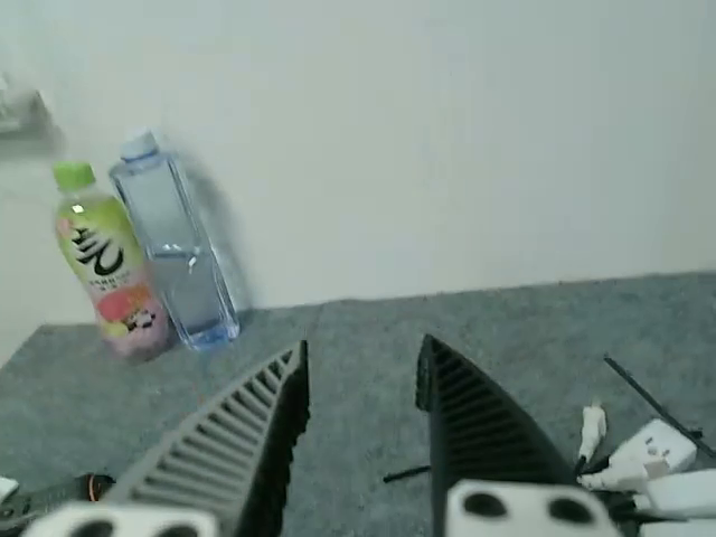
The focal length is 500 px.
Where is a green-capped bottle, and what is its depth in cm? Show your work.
Pixel: (106, 263)
Edge pixels: (65, 162), (146, 356)
Apparent size = √((146 − 65)² + (356 − 162)²) = 210 px
Real size ≈ 20.7 cm
Distance from the camera = focal length × real size ÷ apparent size = 500 × 20.7 ÷ 210 = 49.3 cm
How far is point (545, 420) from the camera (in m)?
0.40
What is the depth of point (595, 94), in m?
0.46
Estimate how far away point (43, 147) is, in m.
0.52
